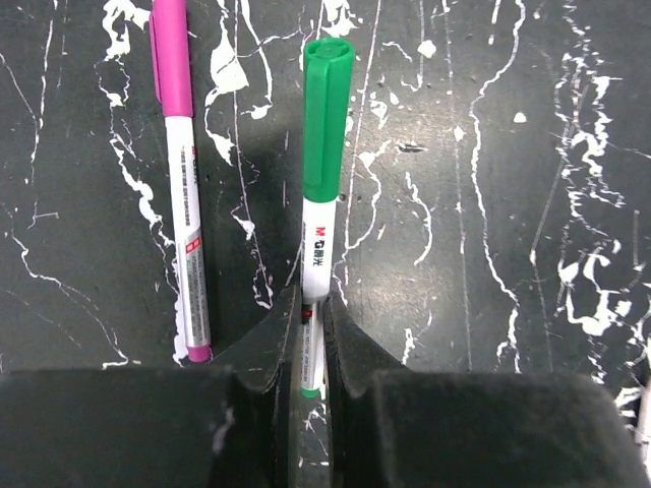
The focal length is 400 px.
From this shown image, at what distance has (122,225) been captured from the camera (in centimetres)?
16.5

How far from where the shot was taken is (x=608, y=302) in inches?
7.27

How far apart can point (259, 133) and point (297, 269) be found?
5.9 centimetres

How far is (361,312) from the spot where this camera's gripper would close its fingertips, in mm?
37

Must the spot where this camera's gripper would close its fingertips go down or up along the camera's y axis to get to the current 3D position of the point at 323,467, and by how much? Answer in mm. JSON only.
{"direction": "down", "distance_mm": 88}

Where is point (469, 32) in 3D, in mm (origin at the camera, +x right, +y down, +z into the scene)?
(60, -86, 158)

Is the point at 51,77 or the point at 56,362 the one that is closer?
the point at 51,77

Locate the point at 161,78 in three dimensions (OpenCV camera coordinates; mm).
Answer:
(-58, -62, 147)

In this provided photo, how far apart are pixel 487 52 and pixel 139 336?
0.189 m

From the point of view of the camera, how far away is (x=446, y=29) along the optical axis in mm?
158

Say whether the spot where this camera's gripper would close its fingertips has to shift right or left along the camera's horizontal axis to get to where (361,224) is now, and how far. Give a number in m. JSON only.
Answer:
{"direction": "right", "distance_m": 0.020}

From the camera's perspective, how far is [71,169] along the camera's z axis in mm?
160

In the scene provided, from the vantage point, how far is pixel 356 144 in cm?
16.4

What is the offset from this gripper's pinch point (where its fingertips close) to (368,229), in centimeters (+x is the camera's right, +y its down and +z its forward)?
(2.3, -2.6, 2.2)

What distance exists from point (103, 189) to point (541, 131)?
0.184m

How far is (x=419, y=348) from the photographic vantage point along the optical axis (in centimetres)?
18.3

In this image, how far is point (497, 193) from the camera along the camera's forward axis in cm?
17.2

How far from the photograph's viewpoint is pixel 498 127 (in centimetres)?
16.6

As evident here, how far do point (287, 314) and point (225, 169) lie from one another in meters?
0.077

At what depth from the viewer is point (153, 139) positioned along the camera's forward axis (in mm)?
159

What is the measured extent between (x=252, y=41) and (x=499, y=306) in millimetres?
155

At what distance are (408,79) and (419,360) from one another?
12.3 cm

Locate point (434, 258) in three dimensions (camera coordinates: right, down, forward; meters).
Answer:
(0.051, 0.005, 0.176)
